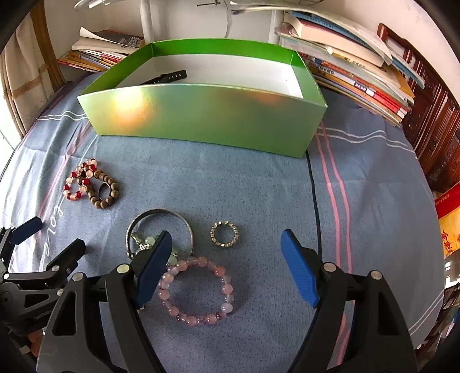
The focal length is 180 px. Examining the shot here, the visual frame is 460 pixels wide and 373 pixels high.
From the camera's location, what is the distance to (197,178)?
0.167 metres

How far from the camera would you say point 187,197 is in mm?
157

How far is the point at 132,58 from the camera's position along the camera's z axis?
0.676ft

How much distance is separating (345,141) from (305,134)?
10.7 cm

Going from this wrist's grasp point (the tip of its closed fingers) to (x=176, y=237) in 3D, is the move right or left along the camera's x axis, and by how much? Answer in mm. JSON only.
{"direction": "left", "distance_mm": 44}

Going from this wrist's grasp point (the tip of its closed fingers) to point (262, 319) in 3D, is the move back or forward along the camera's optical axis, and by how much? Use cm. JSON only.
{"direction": "back", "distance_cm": 2.5}

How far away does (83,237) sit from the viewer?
5.04 inches

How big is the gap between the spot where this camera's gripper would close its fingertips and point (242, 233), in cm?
1.6

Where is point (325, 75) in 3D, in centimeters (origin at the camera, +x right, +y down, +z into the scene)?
(18.5, -21.0, 24.8)

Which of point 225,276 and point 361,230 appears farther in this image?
point 361,230

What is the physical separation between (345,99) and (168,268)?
0.376m

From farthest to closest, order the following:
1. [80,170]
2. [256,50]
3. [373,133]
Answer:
[256,50], [373,133], [80,170]

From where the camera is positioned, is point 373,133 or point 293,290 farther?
point 373,133

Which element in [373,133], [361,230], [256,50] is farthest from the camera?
[256,50]

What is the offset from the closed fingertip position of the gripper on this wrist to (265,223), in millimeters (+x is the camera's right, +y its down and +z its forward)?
(31, -5, 17)

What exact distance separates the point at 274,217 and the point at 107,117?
8.42 inches

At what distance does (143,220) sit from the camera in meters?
0.143

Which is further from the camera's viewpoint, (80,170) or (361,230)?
(80,170)

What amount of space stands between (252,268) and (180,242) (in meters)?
0.061

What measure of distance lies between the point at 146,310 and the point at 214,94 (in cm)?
18.4

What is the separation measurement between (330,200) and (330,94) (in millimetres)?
224

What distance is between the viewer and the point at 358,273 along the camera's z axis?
118 mm

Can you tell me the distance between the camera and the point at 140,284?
64 millimetres

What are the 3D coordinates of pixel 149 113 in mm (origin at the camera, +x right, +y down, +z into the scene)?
(-79, -75, 157)

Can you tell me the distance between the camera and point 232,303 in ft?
0.364

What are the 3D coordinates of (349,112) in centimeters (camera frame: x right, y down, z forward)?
(21.1, -12.8, 23.4)

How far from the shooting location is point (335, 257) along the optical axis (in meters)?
0.128
